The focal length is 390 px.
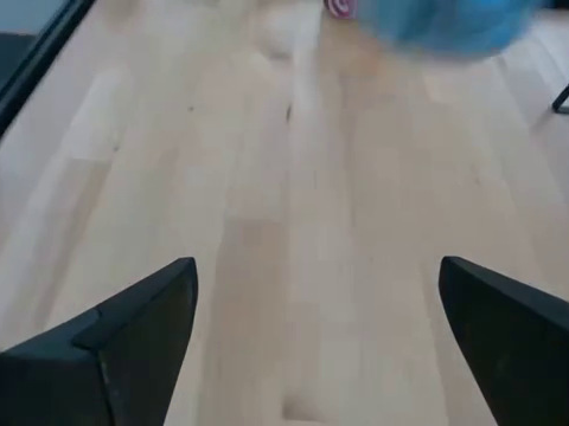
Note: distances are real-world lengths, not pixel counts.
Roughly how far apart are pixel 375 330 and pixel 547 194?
21.0cm

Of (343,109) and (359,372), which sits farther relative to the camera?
(343,109)

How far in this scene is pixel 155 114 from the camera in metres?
0.346

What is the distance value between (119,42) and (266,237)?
29.1cm

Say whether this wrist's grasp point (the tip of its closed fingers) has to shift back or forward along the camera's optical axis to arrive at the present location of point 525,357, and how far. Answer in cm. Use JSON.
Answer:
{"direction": "back", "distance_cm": 3.4}

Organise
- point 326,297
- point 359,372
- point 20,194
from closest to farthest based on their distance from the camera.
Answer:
point 359,372 < point 326,297 < point 20,194

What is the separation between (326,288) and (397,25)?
179mm

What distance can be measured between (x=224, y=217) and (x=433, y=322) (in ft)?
0.525

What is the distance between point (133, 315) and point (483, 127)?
1.286ft

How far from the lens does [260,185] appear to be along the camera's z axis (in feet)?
1.004

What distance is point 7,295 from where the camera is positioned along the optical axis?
23.4cm

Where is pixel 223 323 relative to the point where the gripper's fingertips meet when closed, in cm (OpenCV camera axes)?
(-4.8, 4.9, 12.6)

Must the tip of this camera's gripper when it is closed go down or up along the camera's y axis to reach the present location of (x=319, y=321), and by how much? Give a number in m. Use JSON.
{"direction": "down", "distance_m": 0.049}

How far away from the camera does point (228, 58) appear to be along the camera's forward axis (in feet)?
1.342

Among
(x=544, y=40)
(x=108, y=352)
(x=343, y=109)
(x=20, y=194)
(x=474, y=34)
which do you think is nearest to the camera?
(x=108, y=352)

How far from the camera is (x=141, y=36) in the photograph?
0.421 metres

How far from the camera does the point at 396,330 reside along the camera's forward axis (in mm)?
243

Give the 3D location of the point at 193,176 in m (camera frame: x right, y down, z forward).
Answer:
(-0.072, -0.029, 0.305)

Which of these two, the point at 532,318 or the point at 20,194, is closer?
the point at 532,318

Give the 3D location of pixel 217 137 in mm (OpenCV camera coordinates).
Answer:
(-58, -65, 333)

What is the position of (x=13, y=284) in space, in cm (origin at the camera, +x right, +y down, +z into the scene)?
(-17.0, 4.5, 23.8)

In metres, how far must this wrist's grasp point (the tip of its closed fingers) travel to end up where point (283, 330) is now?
0.139

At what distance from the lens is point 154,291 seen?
8.1 cm

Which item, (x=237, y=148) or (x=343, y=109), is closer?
(x=237, y=148)

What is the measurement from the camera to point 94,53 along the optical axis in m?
0.394

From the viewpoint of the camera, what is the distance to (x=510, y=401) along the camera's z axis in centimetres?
8.0

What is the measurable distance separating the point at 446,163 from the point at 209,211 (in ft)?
0.690
